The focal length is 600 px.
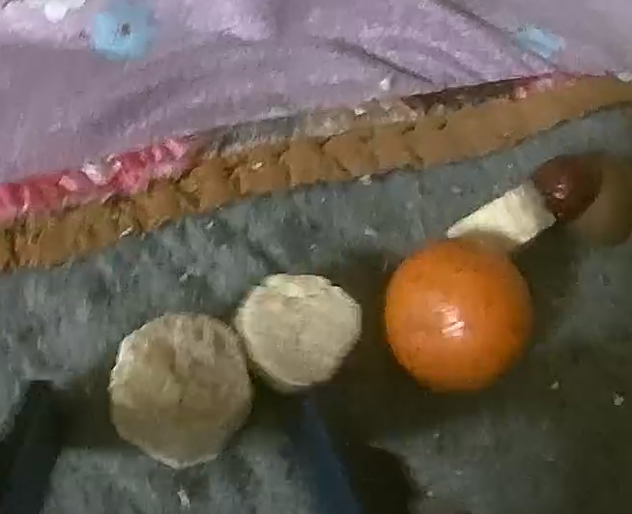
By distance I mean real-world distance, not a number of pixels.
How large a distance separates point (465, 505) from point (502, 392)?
30mm

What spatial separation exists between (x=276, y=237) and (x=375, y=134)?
4.5 centimetres

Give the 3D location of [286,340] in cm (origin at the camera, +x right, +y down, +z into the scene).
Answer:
(-0.6, 1.7, 12.1)

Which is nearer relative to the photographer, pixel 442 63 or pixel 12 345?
pixel 12 345

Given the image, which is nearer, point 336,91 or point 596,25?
point 336,91

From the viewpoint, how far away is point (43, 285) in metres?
0.12

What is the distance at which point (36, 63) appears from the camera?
16.1 cm

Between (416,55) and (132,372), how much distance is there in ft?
0.46

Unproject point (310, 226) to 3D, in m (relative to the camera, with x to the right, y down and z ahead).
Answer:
(-0.001, -0.008, 0.149)

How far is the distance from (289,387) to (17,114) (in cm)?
10.8

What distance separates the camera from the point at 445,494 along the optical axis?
0.13 metres

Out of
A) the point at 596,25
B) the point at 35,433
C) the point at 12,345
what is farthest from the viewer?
the point at 596,25

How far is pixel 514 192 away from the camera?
142 millimetres

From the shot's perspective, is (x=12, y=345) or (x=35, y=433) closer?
(x=35, y=433)

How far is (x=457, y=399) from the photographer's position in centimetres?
14.1

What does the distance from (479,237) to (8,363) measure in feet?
0.37

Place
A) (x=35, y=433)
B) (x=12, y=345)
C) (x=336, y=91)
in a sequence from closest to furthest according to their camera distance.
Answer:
(x=35, y=433)
(x=12, y=345)
(x=336, y=91)

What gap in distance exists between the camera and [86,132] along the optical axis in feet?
0.49

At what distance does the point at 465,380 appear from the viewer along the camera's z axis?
0.12 m

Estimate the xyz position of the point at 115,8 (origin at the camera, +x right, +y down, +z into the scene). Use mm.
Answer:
(-62, -81, 173)

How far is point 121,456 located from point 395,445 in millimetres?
61

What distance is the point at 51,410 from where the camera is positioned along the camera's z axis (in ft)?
0.35

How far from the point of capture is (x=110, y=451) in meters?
0.12
